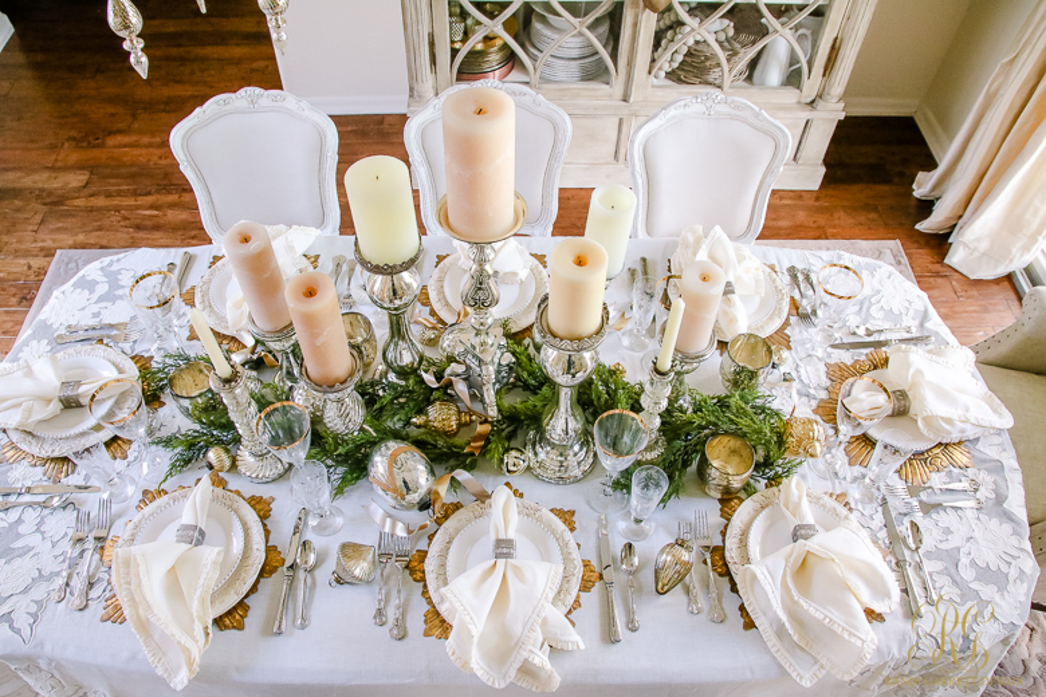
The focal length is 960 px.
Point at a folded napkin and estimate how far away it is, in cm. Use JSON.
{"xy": [170, 593], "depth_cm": 154.3}
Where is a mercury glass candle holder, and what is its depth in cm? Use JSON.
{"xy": [480, 317], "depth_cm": 158.4}
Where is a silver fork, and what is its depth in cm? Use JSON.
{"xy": [95, 542], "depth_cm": 166.2}
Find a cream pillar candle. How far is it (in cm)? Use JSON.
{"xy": [480, 162], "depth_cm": 132.9}
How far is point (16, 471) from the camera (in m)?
1.75
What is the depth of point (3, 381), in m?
1.79
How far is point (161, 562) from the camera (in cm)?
154.9
